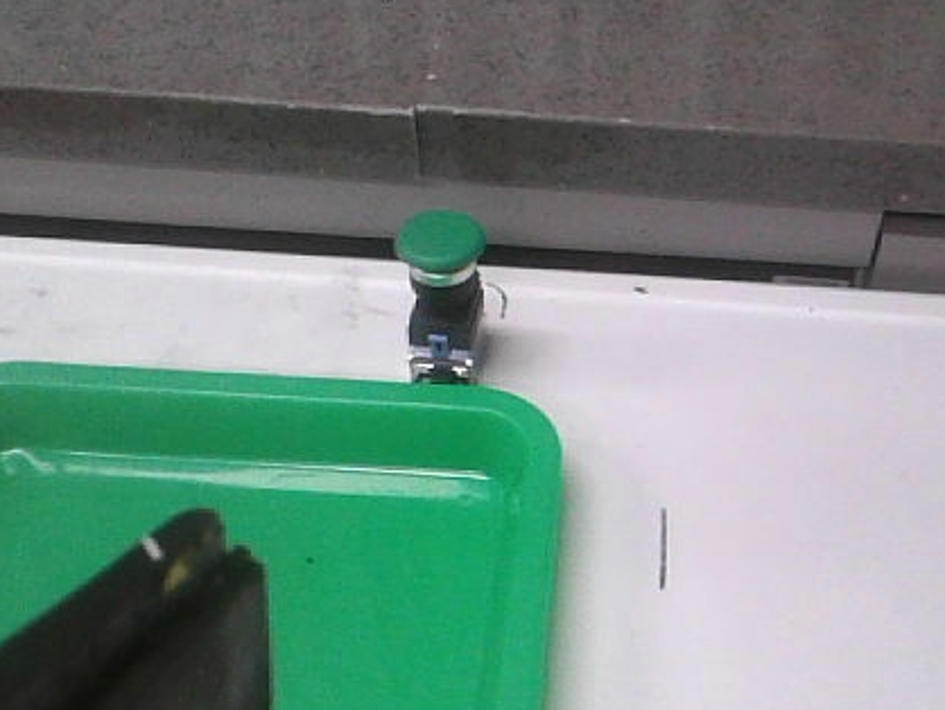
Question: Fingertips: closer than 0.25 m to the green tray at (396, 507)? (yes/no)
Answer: No.

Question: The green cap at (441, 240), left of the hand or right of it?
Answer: left

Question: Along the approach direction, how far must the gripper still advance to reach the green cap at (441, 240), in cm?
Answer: 34.6

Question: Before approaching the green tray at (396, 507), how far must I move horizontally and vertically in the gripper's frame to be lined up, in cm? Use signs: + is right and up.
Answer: (-8.3, -17.5)

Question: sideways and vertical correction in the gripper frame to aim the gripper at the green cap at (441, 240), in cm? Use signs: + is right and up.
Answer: (-6.7, -7.9)

